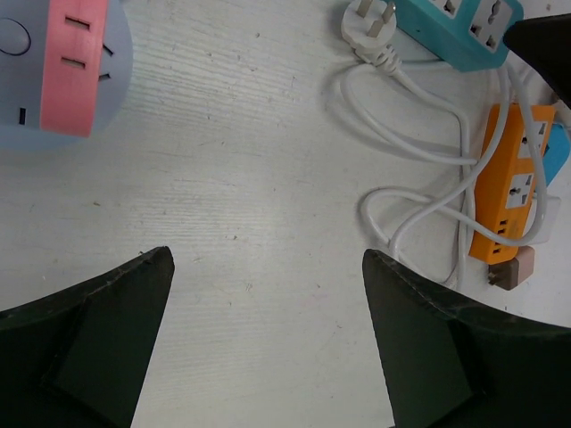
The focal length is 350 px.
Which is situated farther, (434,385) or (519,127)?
(519,127)

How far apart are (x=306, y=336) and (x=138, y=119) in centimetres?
23.1

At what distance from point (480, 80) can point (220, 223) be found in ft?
0.879

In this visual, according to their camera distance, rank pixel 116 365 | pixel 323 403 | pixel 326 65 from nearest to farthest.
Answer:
pixel 116 365
pixel 326 65
pixel 323 403

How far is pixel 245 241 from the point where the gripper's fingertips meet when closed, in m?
0.117

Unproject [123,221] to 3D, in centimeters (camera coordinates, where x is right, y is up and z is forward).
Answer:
(-10.0, -0.3, 22.4)

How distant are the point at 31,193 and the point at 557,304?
0.658m

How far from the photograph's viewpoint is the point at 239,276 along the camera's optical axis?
0.272 metres

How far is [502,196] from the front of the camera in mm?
334

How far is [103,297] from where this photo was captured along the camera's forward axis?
0.309 feet

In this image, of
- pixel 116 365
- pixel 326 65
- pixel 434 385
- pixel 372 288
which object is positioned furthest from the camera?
pixel 326 65

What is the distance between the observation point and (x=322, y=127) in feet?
0.864

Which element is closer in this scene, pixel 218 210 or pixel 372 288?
pixel 372 288

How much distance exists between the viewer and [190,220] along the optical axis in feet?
0.795

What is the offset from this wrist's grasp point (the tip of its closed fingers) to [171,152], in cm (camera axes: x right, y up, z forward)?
(-6.3, 5.8, 7.4)

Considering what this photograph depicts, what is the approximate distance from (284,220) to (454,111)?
0.184m

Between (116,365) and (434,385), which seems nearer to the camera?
(434,385)

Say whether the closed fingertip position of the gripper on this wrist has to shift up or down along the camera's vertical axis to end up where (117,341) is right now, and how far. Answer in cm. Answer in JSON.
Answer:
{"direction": "down", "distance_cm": 2.0}

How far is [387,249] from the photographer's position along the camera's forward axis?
0.332m

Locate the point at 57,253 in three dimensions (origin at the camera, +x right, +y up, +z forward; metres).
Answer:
(-0.136, -0.022, 0.213)

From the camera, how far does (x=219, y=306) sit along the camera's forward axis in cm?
27.3

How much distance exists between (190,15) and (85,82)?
110 millimetres

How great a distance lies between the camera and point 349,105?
0.873 feet

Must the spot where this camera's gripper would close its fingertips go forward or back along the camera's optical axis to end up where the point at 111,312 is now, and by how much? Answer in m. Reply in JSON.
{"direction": "back", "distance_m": 0.052}

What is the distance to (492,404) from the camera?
0.063 meters

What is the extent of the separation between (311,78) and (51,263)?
0.209 metres

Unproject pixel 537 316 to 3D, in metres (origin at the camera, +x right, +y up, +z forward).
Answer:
(0.377, -0.145, 0.504)
